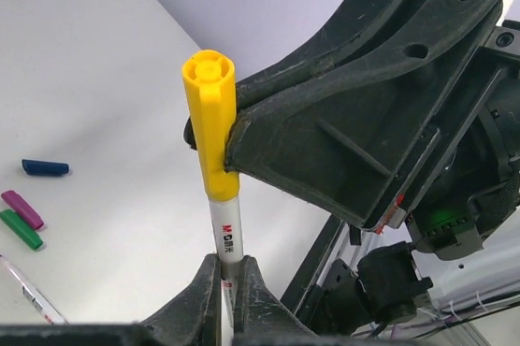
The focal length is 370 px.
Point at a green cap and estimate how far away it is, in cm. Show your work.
Position in the image: (8, 215)
Endpoints: (3, 211), (39, 246)
Span in pixels = √((39 - 3)² + (246 - 211)²) = 50 px
Actual span ≈ 4.3 cm
Distance from the camera = focal length × actual span / span in pixels = 370 × 4.3 / 50 = 31.8 cm
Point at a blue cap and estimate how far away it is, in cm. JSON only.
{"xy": [33, 167], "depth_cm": 35.3}
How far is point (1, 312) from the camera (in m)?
0.283
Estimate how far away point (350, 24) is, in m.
0.136
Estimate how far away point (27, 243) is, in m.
0.318
